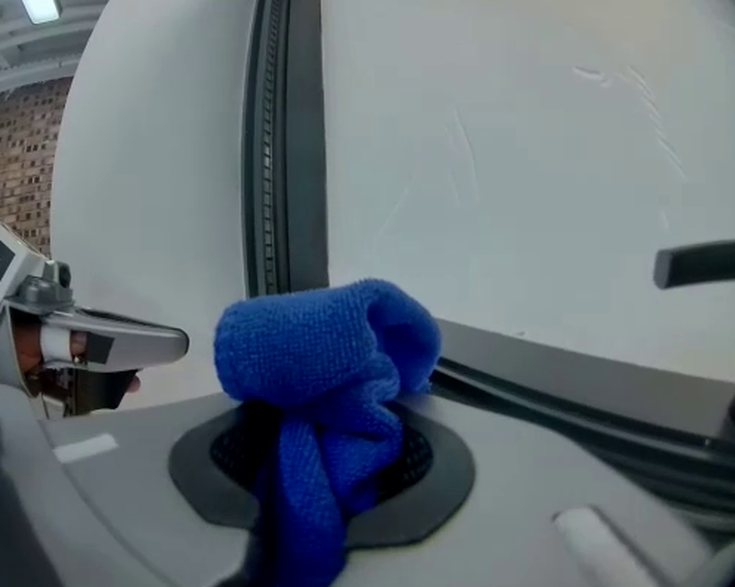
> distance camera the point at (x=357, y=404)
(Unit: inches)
2.7 inches
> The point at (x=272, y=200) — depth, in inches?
8.7 inches
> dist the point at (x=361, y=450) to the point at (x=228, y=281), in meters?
0.300 meters
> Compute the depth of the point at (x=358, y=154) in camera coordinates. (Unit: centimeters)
21.1 centimeters
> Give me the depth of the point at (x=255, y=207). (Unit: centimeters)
22.4 centimeters
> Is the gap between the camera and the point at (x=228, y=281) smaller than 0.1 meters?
No
